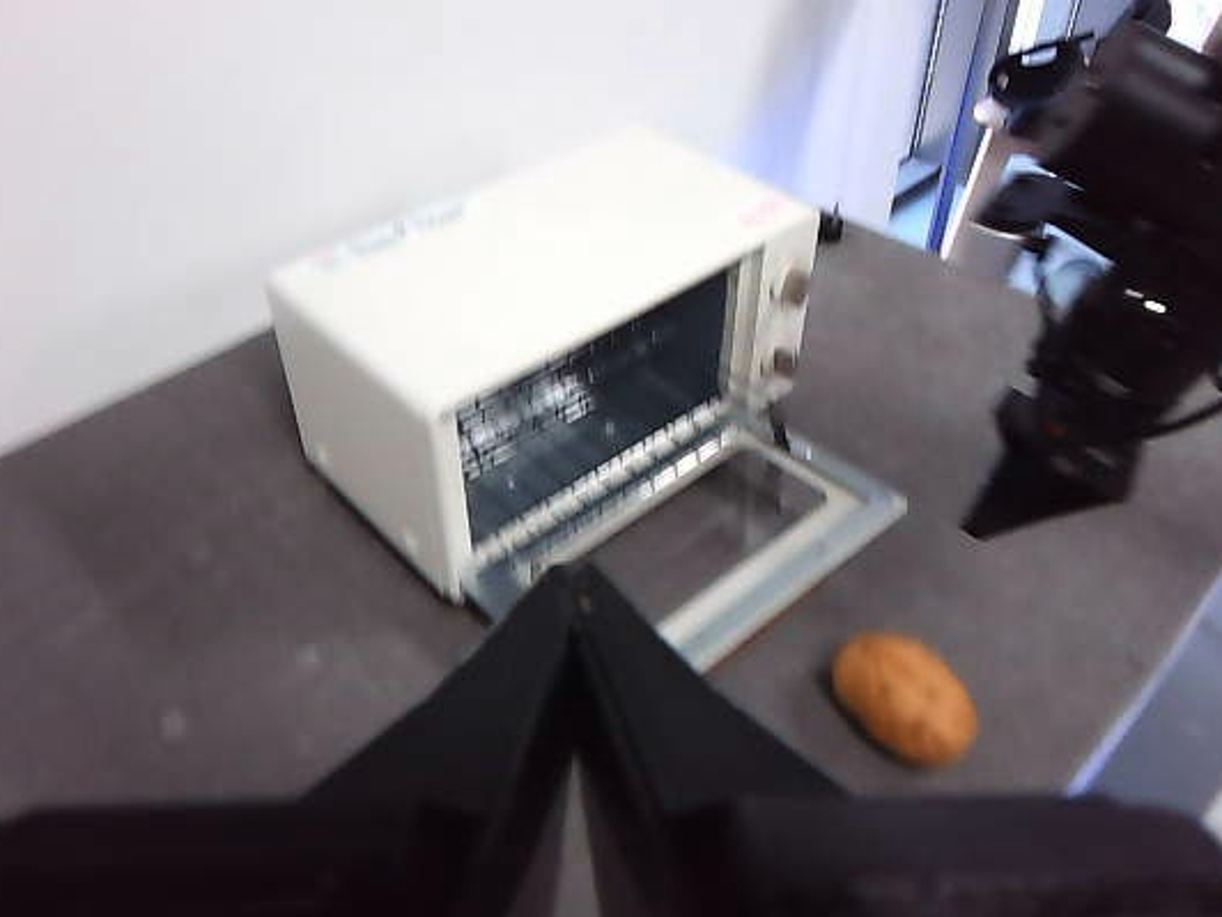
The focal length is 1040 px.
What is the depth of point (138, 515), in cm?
82.4
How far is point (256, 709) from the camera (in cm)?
68.7
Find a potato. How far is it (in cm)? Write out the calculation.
Position in the image: (913, 706)
Edges: (869, 734), (942, 661)
Size in the image = √((942 − 869)² + (734 − 661)²) = 103 px
Physical size ≈ 6.3 cm
Depth = focal length × physical size ÷ size in the image = 1040 × 6.3 ÷ 103 = 63.6 cm
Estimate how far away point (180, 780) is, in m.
0.649
